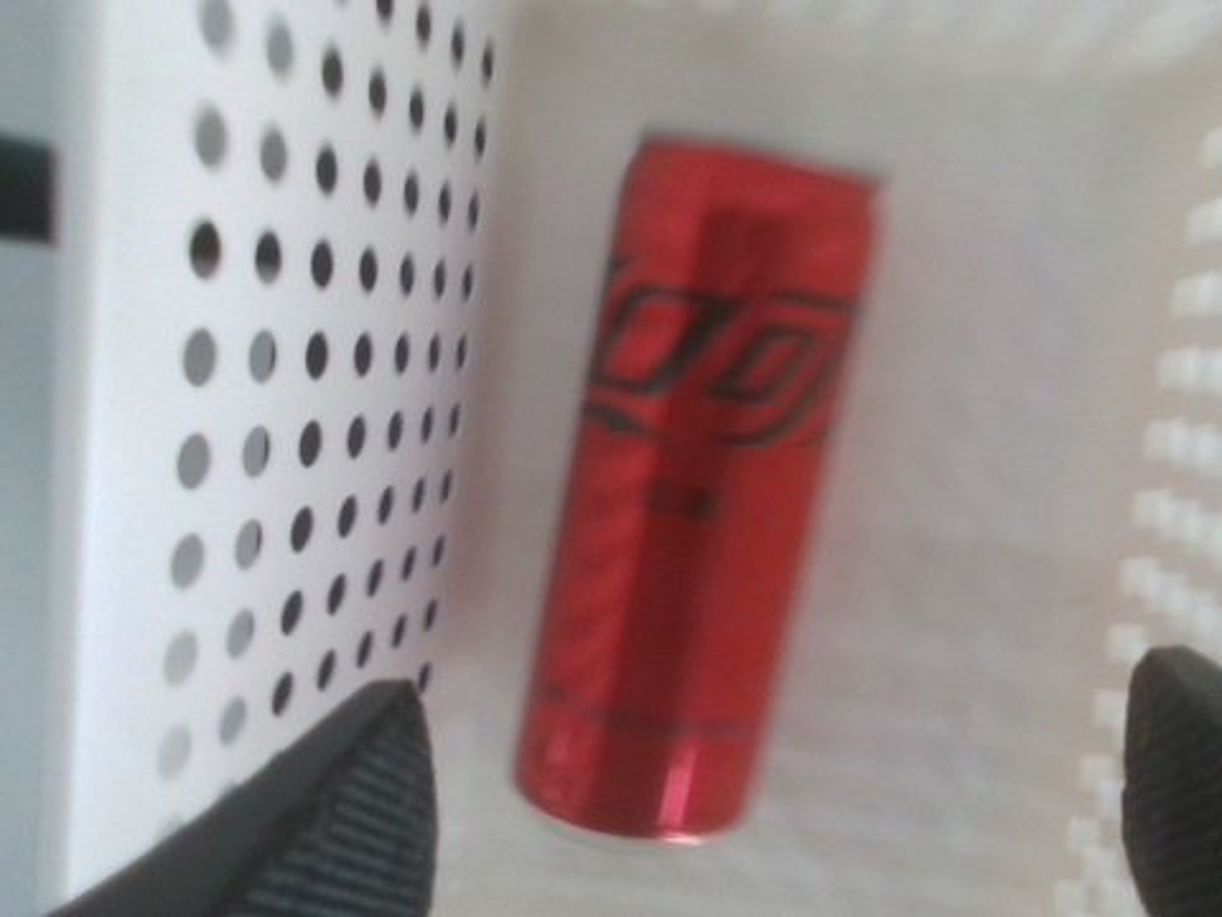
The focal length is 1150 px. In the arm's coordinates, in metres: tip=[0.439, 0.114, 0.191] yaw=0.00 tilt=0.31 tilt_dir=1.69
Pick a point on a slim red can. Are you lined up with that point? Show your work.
Slim red can: pixel (701, 485)
Where the gripper would land: (801, 553)
Offset right in the image ~ -0.018 m
Offset up in the image ~ 0.021 m
Image right, in the arm's axes = (cos(yaw), sin(yaw)) = (cos(0.00), sin(0.00)) = (1.000, 0.000)
Image up, in the arm's axes = (-sin(yaw), cos(yaw)) = (0.000, 1.000)
Move = offset right * image right + offset up * image up = -0.018 * (1.000, 0.000) + 0.021 * (0.000, 1.000) = (-0.018, 0.021) m
New position = tip + move = (0.439, 0.114) + (-0.018, 0.021) = (0.421, 0.135) m
Distance to move = sqrt((-0.018)**2 + 0.021**2) = 0.028 m
Lined up (within 0.02 m)? 0.028 >= 0.02, so no
